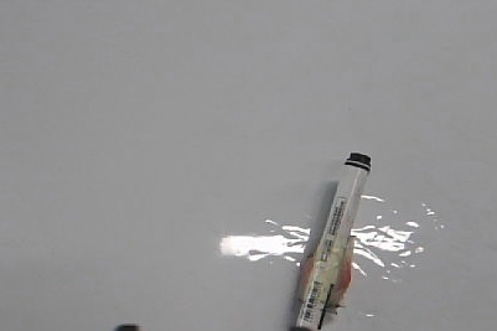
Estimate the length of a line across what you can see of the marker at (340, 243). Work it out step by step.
Actual span ≈ 1.9 cm
Edge pixels: (321, 237), (351, 247)
Span in pixels = sqrt((351 - 321)^2 + (247 - 237)^2) = 32 px
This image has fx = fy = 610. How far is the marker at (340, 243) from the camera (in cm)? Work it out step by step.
Distance from the camera = focal length * actual span / span in pixels = 610 * 1.9 / 32 = 36.2 cm
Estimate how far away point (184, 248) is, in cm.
38.0
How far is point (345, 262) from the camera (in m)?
0.367
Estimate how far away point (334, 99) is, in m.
0.395
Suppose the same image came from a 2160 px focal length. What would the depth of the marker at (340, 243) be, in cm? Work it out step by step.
Distance from the camera = focal length * actual span / span in pixels = 2160 * 1.9 / 32 = 128.2 cm
